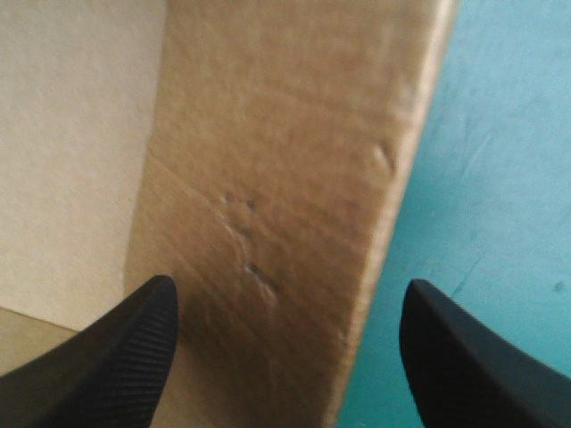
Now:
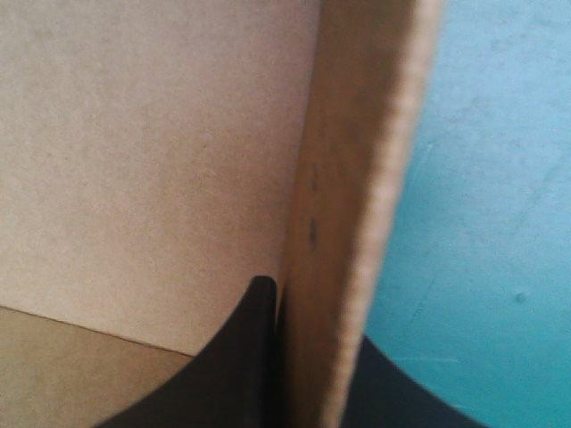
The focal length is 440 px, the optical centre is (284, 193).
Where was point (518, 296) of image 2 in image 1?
[558, 284]
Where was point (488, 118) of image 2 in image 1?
[546, 116]
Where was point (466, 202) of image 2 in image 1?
[517, 192]
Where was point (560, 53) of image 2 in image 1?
out of view
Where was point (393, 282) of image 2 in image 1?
[440, 260]
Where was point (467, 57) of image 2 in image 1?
[533, 60]
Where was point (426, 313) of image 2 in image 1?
[469, 292]
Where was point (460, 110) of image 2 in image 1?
[522, 106]
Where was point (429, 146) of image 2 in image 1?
[489, 137]
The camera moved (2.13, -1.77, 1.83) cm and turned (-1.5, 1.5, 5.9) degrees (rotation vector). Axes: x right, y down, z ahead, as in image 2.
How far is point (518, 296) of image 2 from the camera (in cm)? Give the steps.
Same point in image 1: (558, 284)
Lens distortion: small
Without the rotation = (558, 284) rotated by (1.5, -1.5, -5.9) degrees = (548, 243)
Shift in y = 243 - 296 = -53 px
Pixels from centre = 243 - 193 = 50 px
Depth = (focal length × move down - pixels from centre × move ahead) / shift = (440 × (-1.77) - 50 × 1.83) / (-53) = (-778.8 - 91.5) / (-53) = -870.3 / (-53) = 16.4 cm
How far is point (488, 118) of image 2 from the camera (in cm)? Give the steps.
Same point in image 1: (546, 116)
Lens distortion: small
Without the rotation = (546, 116) rotated by (1.5, -1.5, -5.9) degrees = (522, 80)
Shift in y = 80 - 118 = -38 px
Pixels from centre = 80 - 193 = -113 px
Depth = (focal length × move down - pixels from centre × move ahead) / shift = (440 × (-1.77) - (-113) × 1.83) / (-38) = (-778.8 - (-206.79)) / (-38) = -572.01 / (-38) = 15.1 cm
